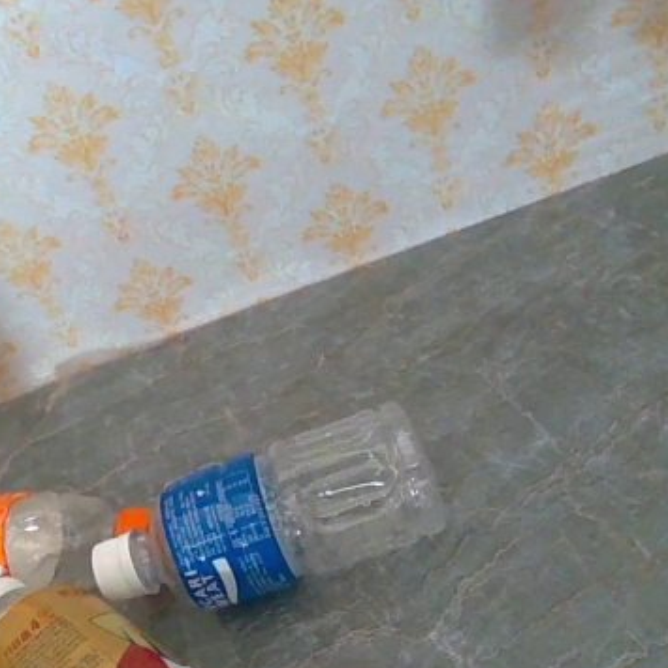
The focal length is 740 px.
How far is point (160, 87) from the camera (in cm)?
44.0
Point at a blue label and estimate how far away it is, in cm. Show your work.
Position in the image: (230, 559)
Edge pixels: (200, 471), (247, 602)
Apparent size = sqrt((247 - 200)^2 + (602 - 471)^2) = 139 px
Real size: about 6.2 cm
Distance = focal length * real size / apparent size = 740 * 6.2 / 139 = 33.0 cm
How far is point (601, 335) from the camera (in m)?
0.396
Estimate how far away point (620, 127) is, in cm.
48.0
